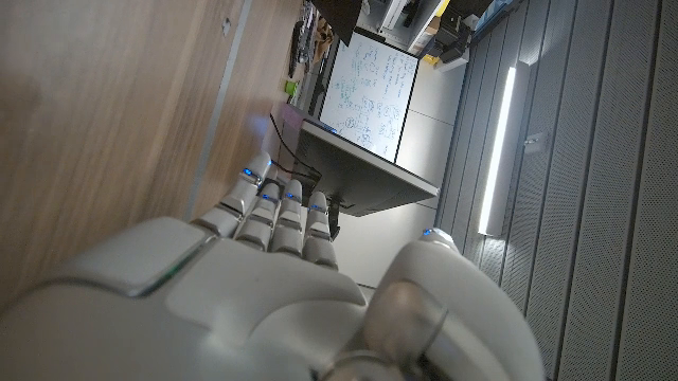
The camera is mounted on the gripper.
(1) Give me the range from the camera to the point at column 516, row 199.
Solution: 5.4 ft
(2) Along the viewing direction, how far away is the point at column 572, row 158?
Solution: 4.5 ft
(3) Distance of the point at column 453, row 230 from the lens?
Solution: 7.1 ft
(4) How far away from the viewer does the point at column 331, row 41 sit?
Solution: 6.6 ft
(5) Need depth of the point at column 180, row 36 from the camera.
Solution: 0.6 ft
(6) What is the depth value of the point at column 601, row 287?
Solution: 3.7 ft
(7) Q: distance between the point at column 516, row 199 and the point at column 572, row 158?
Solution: 1.2 ft
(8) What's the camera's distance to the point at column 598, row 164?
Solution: 4.1 ft
